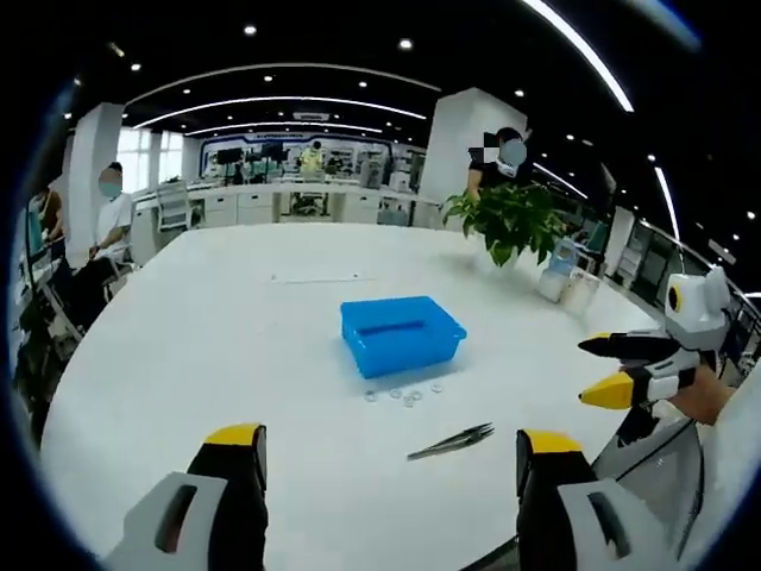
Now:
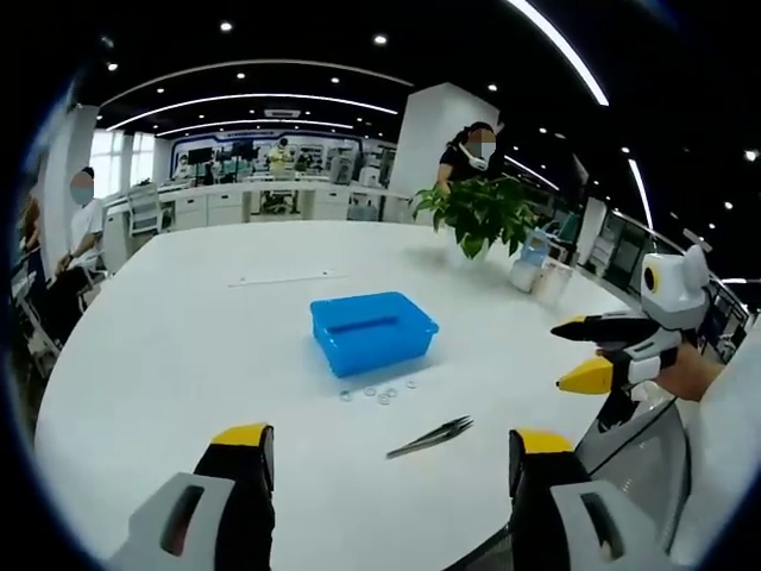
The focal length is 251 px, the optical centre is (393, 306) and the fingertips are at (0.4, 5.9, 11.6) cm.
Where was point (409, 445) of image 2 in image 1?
[430, 448]
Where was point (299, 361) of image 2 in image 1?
[326, 361]
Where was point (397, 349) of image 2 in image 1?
[424, 352]
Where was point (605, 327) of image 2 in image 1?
[629, 345]
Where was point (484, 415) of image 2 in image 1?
[505, 422]
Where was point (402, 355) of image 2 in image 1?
[429, 359]
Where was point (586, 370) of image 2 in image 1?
[608, 385]
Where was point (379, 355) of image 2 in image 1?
[407, 358]
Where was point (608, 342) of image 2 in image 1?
[631, 359]
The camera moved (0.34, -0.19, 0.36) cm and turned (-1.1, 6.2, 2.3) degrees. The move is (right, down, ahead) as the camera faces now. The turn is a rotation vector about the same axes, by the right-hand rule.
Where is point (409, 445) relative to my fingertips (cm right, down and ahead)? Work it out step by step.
In image 1: (430, 448)
Lens distortion: too large to triangulate
Estimated depth ~ 25.9 cm
Right of the camera ~ 1.9 cm
Down from the camera ~ 16.1 cm
From the fingertips = (right, down, depth) - fingertips = (1.9, 16.1, 25.9) - (0.4, 5.9, 11.6) = (1.5, 10.2, 14.3) cm
Between the fingers? no
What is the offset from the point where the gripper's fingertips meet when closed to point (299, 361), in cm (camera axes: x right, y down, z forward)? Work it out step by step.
In image 1: (326, 361)
Lens distortion: small
With the camera's turn undone = (326, 361) rotated by (1.1, -6.2, -2.3) degrees = (299, 361)
Parallax in x = 299 - 299 = 0 px, too small to triangulate
Estimated depth ~ 34.1 cm
Right of the camera ~ -13.7 cm
Down from the camera ~ 8.0 cm
From the fingertips = (right, down, depth) - fingertips = (-13.7, 8.0, 34.1) - (0.4, 5.9, 11.6) = (-14.1, 2.1, 22.5) cm
Between the fingers? no
